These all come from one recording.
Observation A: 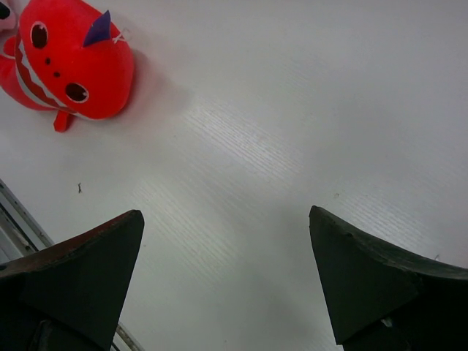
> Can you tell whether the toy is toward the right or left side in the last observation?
left
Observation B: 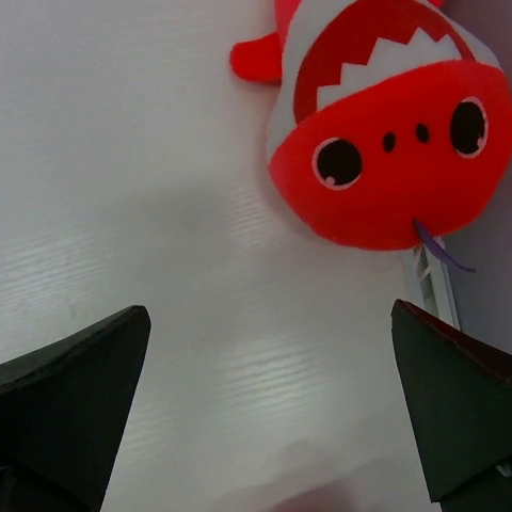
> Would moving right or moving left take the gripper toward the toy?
right
